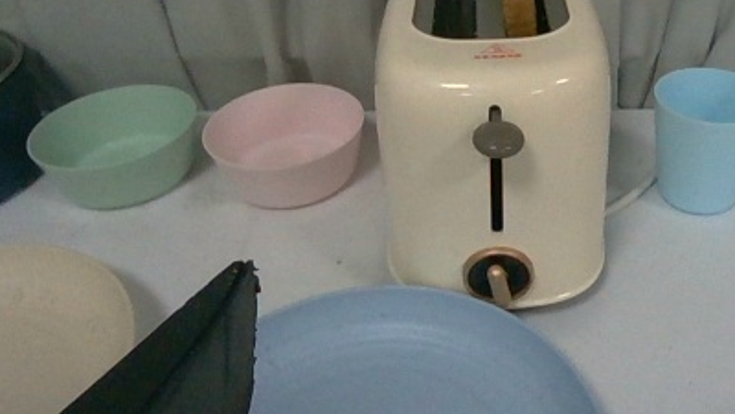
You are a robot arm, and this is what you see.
If you stood opposite the camera facing the lens, which side is the blue cup on, left or right? -> left
Suppose a light puff of air blows the cream toaster slightly toward the camera's right. Do the cream toaster and the blue cup end up further apart or closer together? -> closer together
Moving the cream toaster away from the photo's centre by pushing: which side is the pusher on, right or left? -> left
